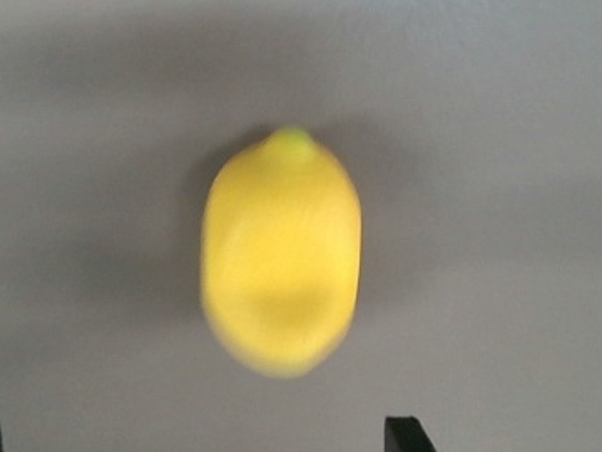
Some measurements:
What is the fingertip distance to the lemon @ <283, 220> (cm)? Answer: 7.8 centimetres
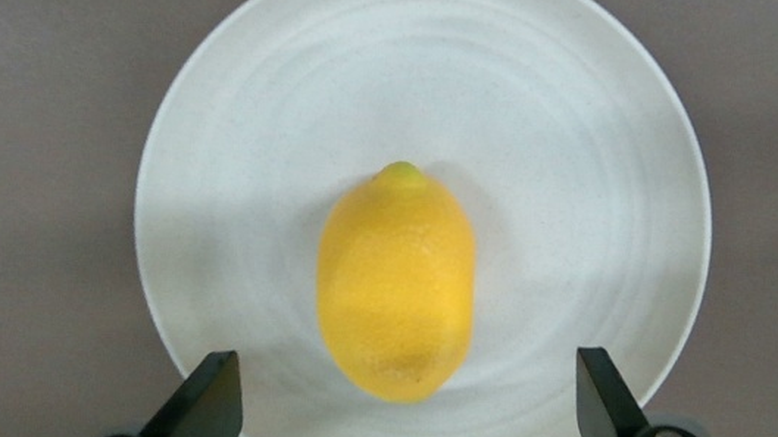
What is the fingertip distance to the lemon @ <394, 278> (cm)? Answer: 3.1 centimetres
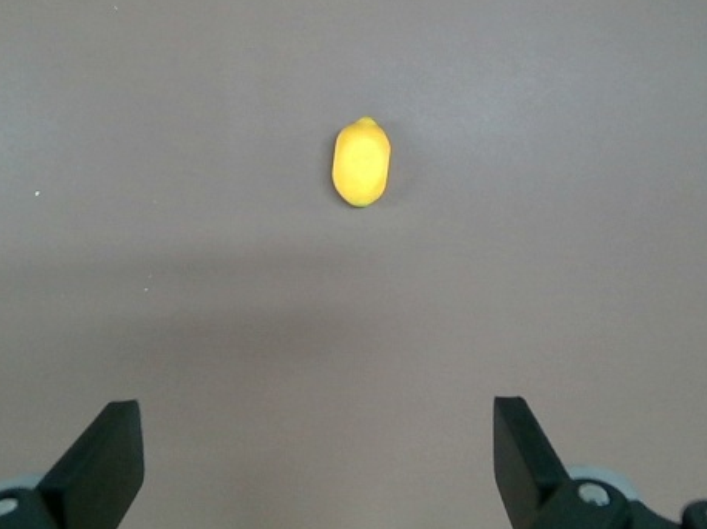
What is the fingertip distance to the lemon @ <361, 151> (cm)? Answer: 43.5 centimetres
